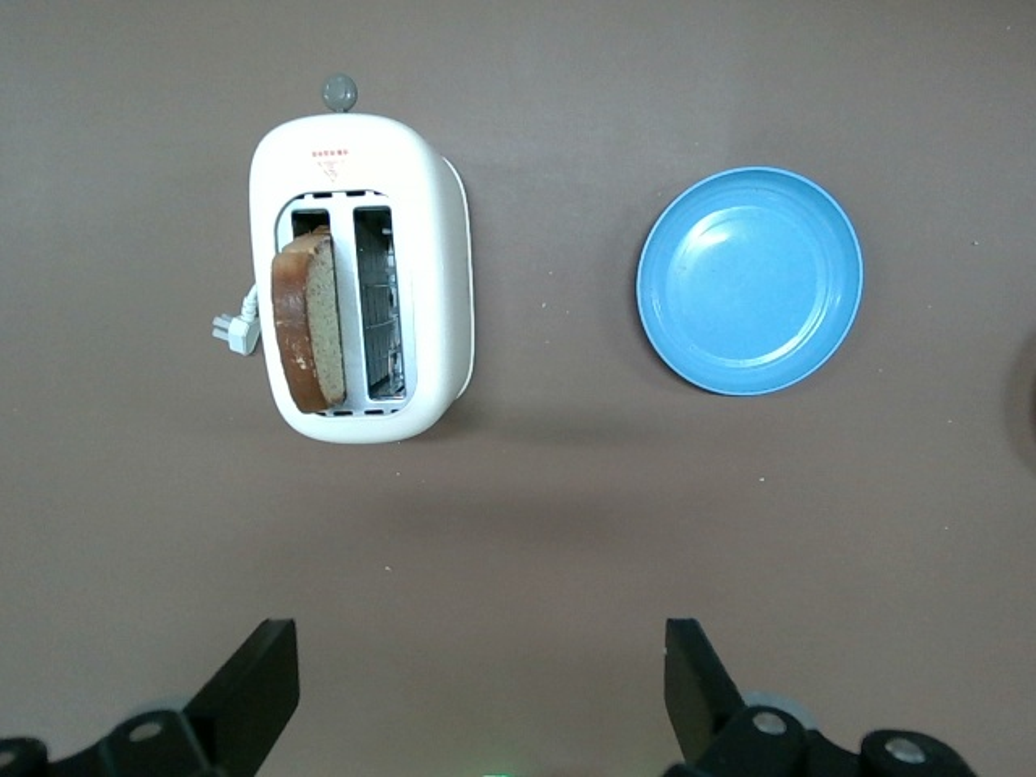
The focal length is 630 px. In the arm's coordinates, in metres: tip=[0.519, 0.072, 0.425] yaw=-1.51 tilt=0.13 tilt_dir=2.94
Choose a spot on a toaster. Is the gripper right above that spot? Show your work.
Toaster: at (436, 261)
Going straight down, the gripper lands at: (528, 362)
Error right in the picture ~ -0.056 m
Error up in the picture ~ 0.096 m
Picture right, in the arm's axes = (cos(yaw), sin(yaw)) = (cos(-1.51), sin(-1.51)) = (0.061, -0.998)
Picture up, in the arm's axes = (-sin(yaw), cos(yaw)) = (0.998, 0.061)
Move = error right * picture right + error up * picture up = -0.056 * (0.061, -0.998) + 0.096 * (0.998, 0.061) = (0.092, 0.062) m
Goal = tip + move = (0.519, 0.072) + (0.092, 0.062) = (0.611, 0.134) m
Distance to move = sqrt(0.092**2 + 0.062**2) = 0.111 m
Lined up (within 0.02 m)? 0.111 >= 0.02, so no
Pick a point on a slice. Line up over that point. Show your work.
Slice: at (306, 319)
Going straight down, the gripper lands at: (528, 362)
Error right in the picture ~ -0.118 m
Error up in the picture ~ 0.064 m
Picture right, in the arm's axes = (cos(yaw), sin(yaw)) = (cos(-1.51), sin(-1.51)) = (0.061, -0.998)
Picture up, in the arm's axes = (-sin(yaw), cos(yaw)) = (0.998, 0.061)
Move = error right * picture right + error up * picture up = -0.118 * (0.061, -0.998) + 0.064 * (0.998, 0.061) = (0.057, 0.122) m
Goal = tip + move = (0.519, 0.072) + (0.057, 0.122) = (0.576, 0.194) m
Distance to move = sqrt(0.057**2 + 0.122**2) = 0.135 m
Lined up already (within 0.02 m)? 0.135 >= 0.02, so no
